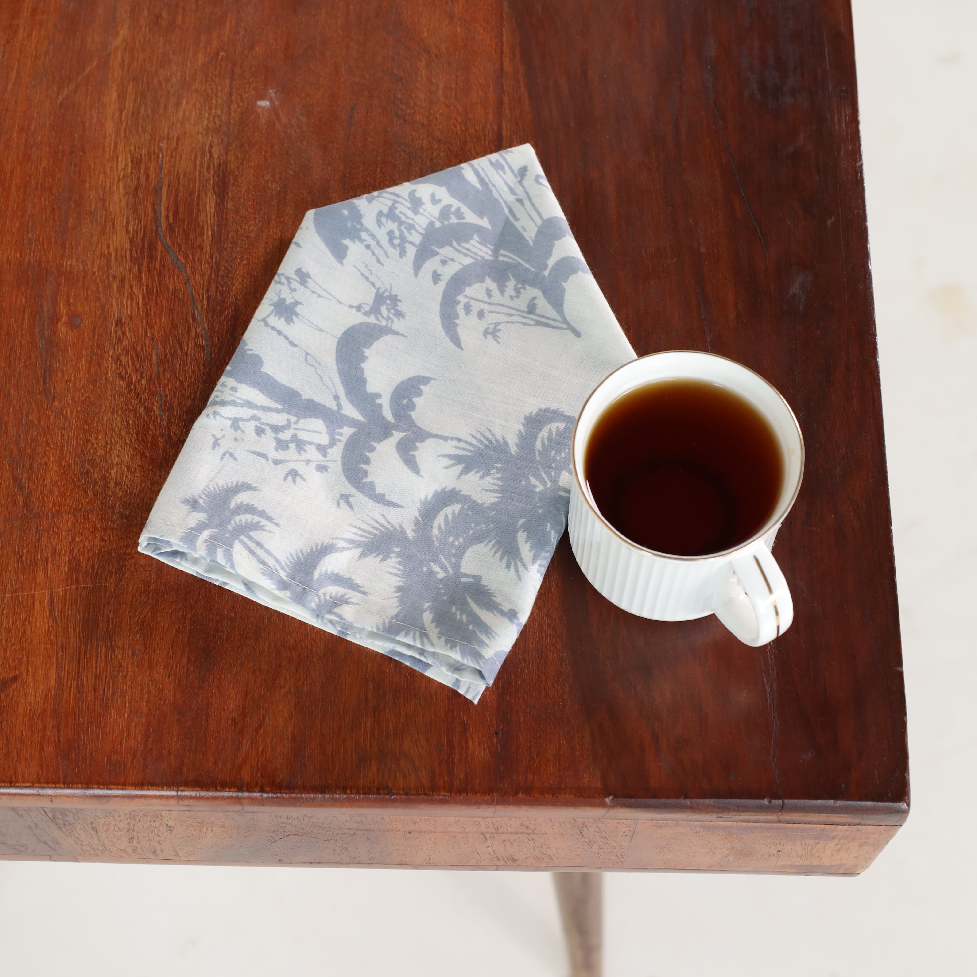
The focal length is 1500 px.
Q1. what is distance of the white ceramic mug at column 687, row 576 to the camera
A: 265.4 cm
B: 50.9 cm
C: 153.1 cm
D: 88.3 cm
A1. B: 50.9 cm

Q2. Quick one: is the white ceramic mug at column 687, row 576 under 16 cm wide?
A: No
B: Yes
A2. B: Yes

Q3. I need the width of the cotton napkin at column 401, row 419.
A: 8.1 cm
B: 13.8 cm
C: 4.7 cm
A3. B: 13.8 cm

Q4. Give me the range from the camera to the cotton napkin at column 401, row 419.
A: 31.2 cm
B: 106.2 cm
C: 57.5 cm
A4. C: 57.5 cm

